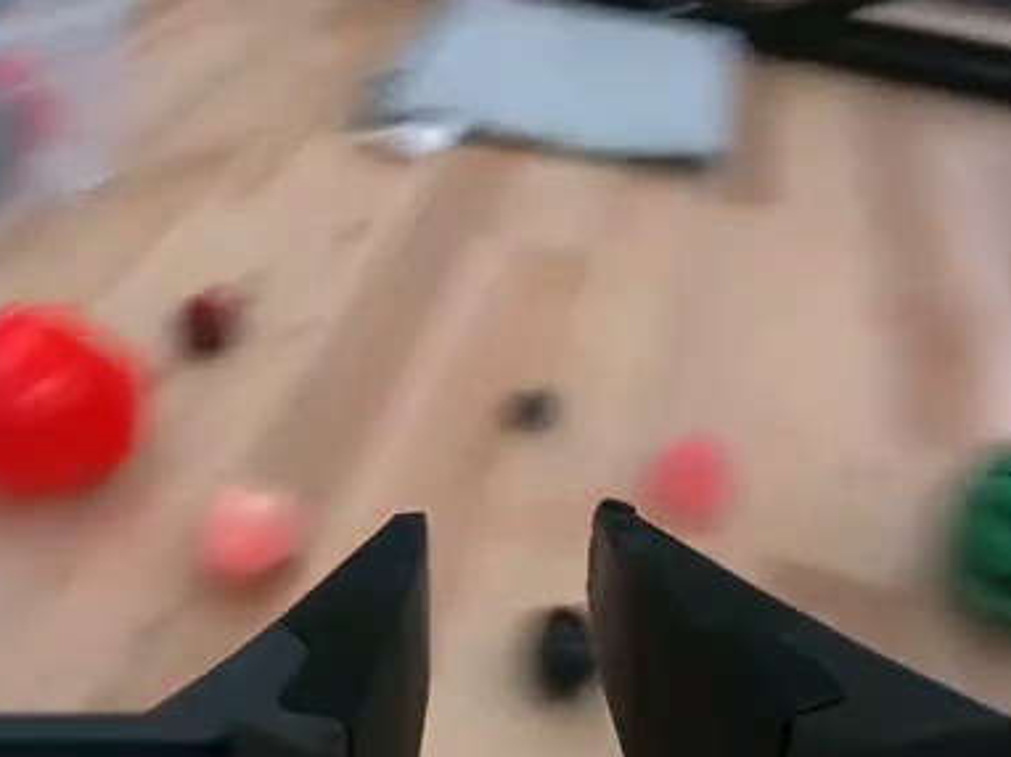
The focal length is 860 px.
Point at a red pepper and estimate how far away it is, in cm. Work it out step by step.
Position in the image: (48, 393)
Opposite edges: (44, 308), (44, 493)
Apparent size = 493 − 308 = 185 px
True size ≈ 5.7 cm
Distance from the camera = focal length × true size / apparent size = 860 × 5.7 / 185 = 26.5 cm
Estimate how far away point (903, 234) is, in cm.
45.2
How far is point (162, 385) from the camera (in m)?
0.320
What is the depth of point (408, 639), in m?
0.079
